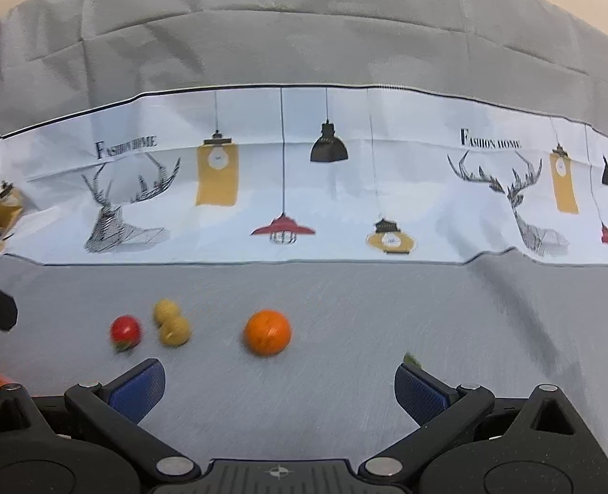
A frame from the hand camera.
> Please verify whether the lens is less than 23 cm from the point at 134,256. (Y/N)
N
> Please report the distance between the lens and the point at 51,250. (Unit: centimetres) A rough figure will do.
40 cm
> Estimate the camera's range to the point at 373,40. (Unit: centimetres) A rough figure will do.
49 cm
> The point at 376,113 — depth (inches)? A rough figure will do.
20 in
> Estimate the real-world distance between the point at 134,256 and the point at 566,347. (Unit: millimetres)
501 mm
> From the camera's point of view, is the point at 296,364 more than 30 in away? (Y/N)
N
